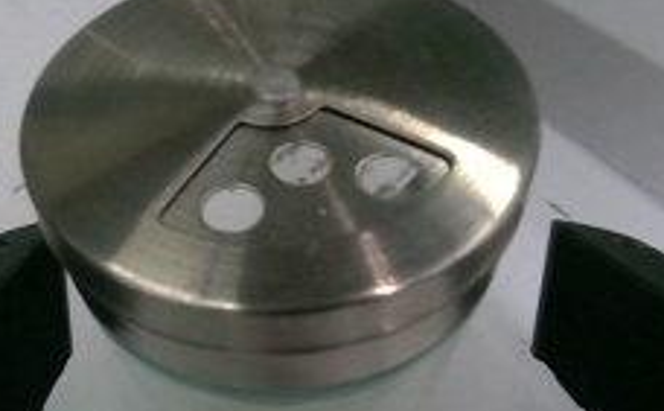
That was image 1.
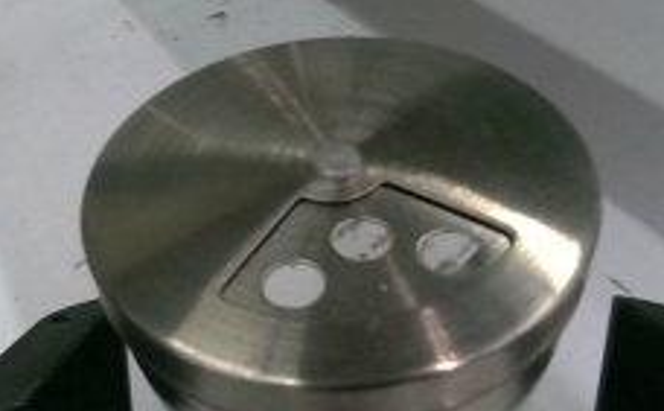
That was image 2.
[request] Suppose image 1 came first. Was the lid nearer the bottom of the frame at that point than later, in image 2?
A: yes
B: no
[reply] B: no
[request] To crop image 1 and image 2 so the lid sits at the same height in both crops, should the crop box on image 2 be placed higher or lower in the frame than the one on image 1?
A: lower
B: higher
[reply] A: lower
